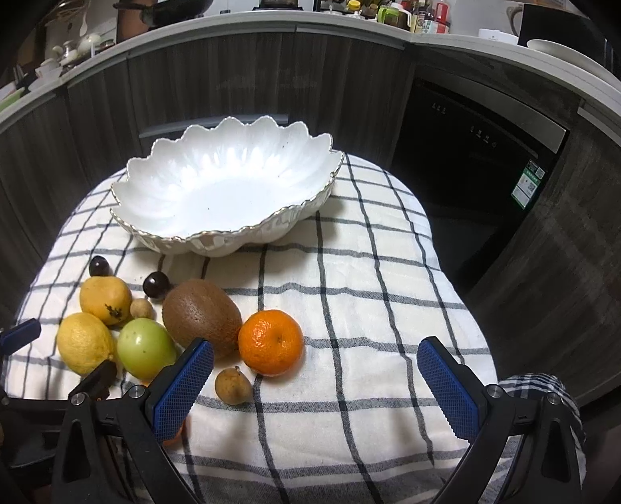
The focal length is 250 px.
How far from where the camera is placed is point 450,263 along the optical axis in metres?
0.566

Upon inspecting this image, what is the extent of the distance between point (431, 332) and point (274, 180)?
0.278 meters

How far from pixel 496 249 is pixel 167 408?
54.2 cm

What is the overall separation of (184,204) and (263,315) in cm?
21.5

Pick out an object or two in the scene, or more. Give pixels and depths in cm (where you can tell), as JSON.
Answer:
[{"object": "checked cloth", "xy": [371, 311], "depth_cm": 21.4}, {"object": "black appliance", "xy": [471, 143], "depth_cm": 43.5}, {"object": "mango", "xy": [104, 300], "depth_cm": 15.6}, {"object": "lemon", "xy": [84, 342]}, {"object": "white scalloped bowl", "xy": [227, 188], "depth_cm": 32.2}, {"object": "green apple", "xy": [145, 346], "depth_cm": 13.4}]

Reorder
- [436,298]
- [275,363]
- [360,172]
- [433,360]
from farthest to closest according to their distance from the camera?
[360,172]
[436,298]
[275,363]
[433,360]

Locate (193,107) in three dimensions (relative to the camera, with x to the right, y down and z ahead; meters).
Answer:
(-0.412, -0.517, 0.692)

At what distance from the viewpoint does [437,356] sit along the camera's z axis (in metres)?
0.083

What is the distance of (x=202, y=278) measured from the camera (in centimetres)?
22.5

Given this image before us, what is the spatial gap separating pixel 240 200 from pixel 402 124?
732 millimetres

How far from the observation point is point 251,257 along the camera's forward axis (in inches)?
9.78

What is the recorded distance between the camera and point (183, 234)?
25.3 cm

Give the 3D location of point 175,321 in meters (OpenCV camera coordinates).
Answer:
(-0.096, 0.048, 0.151)

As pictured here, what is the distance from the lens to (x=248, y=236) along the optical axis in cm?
19.9

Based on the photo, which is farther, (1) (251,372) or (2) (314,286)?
(2) (314,286)

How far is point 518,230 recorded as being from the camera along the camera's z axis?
12.92 inches

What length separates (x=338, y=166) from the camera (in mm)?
260

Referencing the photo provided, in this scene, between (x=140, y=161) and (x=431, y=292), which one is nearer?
(x=431, y=292)
